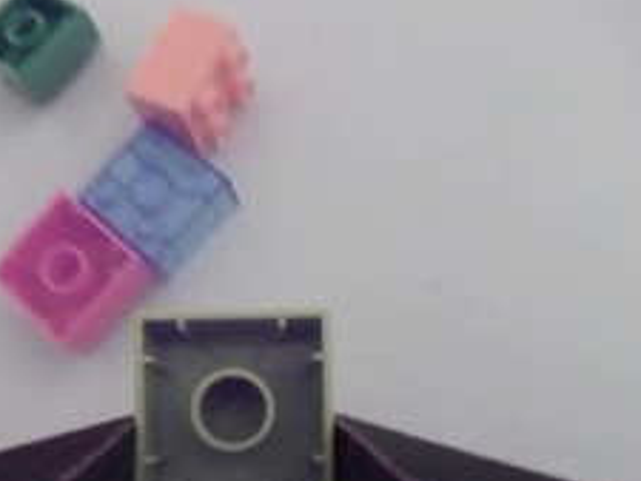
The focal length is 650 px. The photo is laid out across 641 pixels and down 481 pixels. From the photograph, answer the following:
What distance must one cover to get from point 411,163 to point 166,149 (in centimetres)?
7.1

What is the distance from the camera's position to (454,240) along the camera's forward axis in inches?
7.18

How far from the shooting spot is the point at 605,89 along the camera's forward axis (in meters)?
0.20

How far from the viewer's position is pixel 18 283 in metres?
0.16

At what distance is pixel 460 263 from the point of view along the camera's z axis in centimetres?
18.0

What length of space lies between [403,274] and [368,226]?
0.02 meters

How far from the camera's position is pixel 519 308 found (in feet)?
0.58

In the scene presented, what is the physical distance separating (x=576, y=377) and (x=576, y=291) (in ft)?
0.08

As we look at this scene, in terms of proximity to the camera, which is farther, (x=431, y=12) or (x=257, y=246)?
(x=431, y=12)

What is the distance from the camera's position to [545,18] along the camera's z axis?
0.674ft

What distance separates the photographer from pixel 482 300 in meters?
0.18

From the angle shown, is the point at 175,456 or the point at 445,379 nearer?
the point at 175,456

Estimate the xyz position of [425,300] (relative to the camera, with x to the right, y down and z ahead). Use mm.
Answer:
(29, 16, 177)

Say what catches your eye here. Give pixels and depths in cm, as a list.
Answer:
- pale green brick (235,377): 9.7 cm

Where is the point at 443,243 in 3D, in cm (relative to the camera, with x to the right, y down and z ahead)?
(3.5, 0.1, 18.2)

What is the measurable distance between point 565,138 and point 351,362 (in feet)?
0.32

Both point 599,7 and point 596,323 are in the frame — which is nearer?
point 596,323

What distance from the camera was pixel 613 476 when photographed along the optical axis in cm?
16.1
